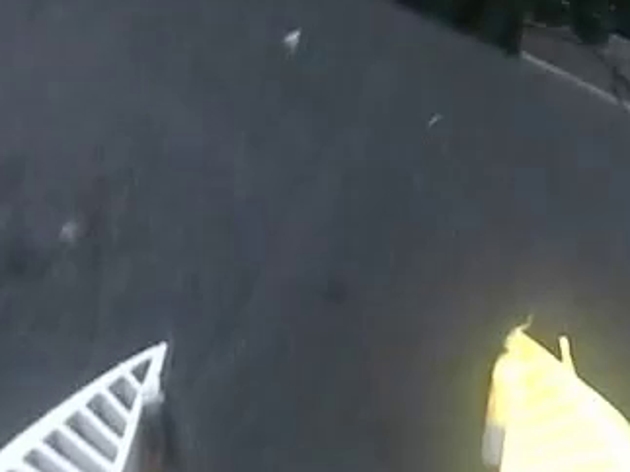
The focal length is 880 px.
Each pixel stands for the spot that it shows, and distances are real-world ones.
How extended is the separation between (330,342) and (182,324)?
54mm

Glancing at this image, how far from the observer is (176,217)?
1.101ft

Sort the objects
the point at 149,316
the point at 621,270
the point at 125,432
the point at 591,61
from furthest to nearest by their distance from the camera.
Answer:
the point at 591,61 > the point at 621,270 > the point at 149,316 > the point at 125,432

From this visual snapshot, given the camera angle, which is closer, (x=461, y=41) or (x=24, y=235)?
(x=24, y=235)

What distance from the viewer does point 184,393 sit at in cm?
29.6

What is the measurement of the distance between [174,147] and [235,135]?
2.7cm

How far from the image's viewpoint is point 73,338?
29.7 cm

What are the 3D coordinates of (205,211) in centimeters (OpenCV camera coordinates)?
(-4.2, -0.9, 34.1)

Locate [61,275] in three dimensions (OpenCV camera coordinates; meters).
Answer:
(-0.089, 0.014, 0.309)

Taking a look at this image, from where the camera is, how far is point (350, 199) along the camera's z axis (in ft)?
1.194

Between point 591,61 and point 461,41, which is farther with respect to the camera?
point 591,61

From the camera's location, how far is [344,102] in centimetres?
39.5

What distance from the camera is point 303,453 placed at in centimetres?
29.6

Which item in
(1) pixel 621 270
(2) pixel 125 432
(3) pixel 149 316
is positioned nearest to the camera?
(2) pixel 125 432

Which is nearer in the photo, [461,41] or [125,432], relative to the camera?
[125,432]

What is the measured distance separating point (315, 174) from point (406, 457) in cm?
12.2

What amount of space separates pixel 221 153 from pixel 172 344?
0.091 m

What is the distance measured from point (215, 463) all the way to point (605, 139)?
250 mm

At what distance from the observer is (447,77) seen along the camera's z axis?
422 mm

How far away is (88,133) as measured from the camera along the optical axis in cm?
34.8

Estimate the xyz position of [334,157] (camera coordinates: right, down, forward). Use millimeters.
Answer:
(8, -33, 375)

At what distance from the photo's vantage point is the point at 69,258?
31.3cm

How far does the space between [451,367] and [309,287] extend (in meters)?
0.060
